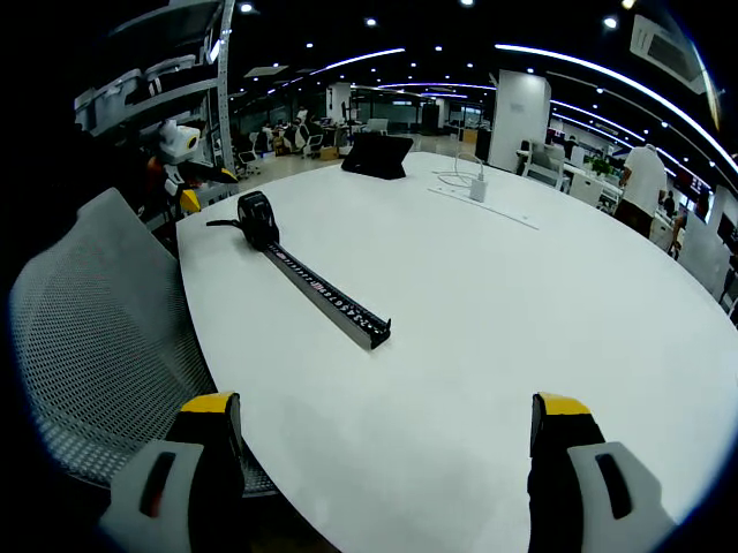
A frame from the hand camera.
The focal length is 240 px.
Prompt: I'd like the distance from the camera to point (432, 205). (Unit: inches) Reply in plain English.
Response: Point (432, 205) has a depth from the camera of 19.9 in.

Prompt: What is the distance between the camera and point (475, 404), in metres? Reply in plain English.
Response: Seen from the camera, point (475, 404) lies at a depth of 0.174 m.

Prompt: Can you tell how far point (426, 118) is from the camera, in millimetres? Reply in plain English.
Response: Measured from the camera, point (426, 118) is 5420 mm away.

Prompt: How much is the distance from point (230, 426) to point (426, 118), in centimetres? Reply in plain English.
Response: distance from point (230, 426) to point (426, 118) is roughly 711.1 cm

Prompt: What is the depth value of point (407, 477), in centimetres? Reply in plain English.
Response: Point (407, 477) appears at a camera distance of 13.1 cm.

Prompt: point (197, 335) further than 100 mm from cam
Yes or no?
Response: Yes

